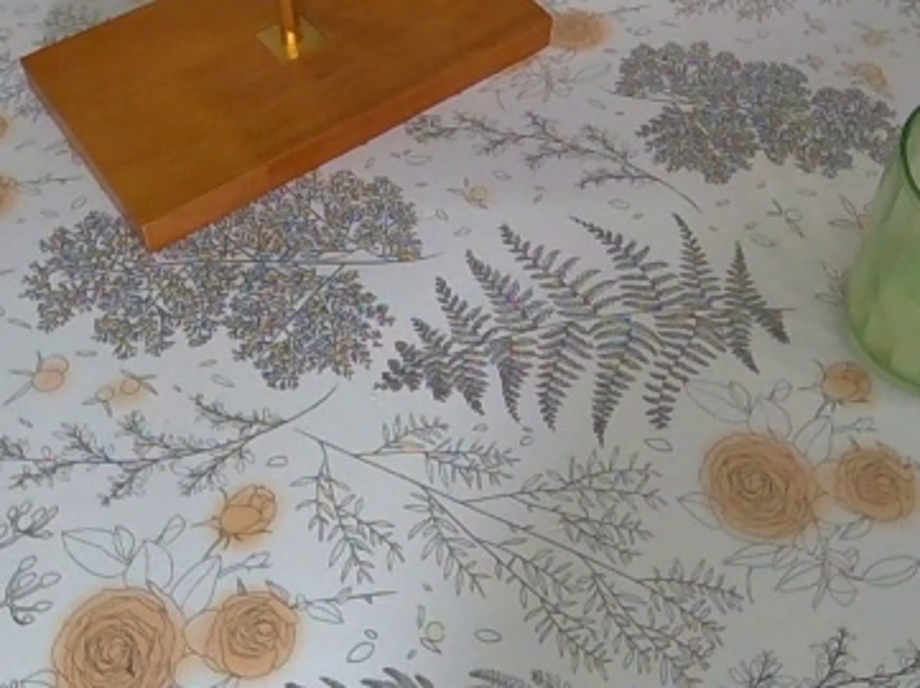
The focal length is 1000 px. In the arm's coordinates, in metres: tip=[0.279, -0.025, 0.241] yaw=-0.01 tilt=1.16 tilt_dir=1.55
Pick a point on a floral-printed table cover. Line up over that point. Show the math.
Floral-printed table cover: at (477, 495)
Spot straight below the gripper: below the picture
Offset right in the picture: about 0.013 m
Offset up in the picture: about 0.117 m
Picture right, in the arm's axes = (cos(yaw), sin(yaw)) = (cos(-0.01), sin(-0.01)) = (1.000, -0.010)
Picture up, in the arm's axes = (-sin(yaw), cos(yaw)) = (0.010, 1.000)
Move = offset right * picture right + offset up * picture up = 0.013 * (1.000, -0.010) + 0.117 * (0.010, 1.000) = (0.014, 0.117) m
Target = tip + move = (0.279, -0.025) + (0.014, 0.117) = (0.293, 0.092) m
Distance to move = sqrt(0.014^2 + 0.117^2) = 0.118 m
Lined up before the move (within 0.02 m)? 0.118 >= 0.02, so no
